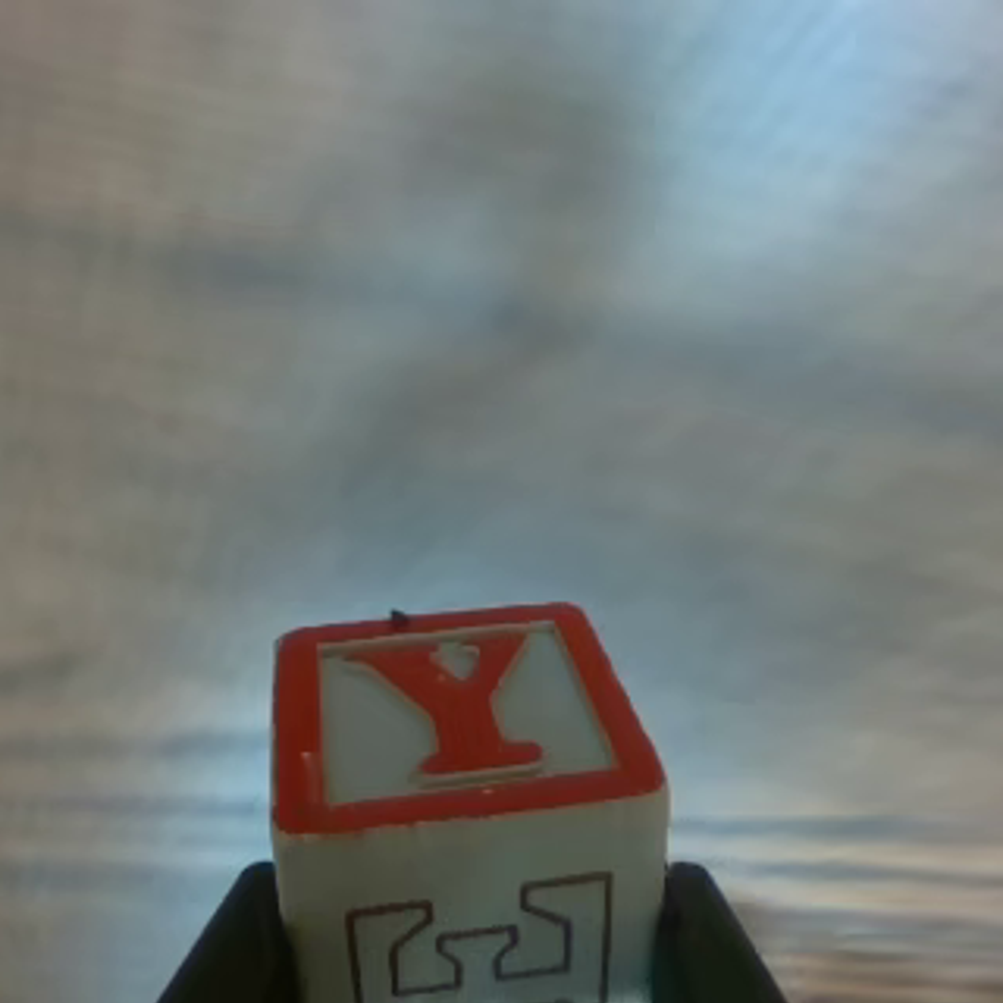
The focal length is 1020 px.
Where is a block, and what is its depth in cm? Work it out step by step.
Location: (471, 800)
Edges: (276, 870), (665, 823)
Size in pixels = sqrt((665 - 276)**2 + (870 - 823)**2) = 392 px
True size ~ 3.0 cm
Distance from the camera = focal length * true size / size in pixels = 1020 * 3.0 / 392 = 7.8 cm
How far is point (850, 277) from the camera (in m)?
0.178
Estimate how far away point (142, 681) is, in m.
0.220
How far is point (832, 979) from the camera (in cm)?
22.8
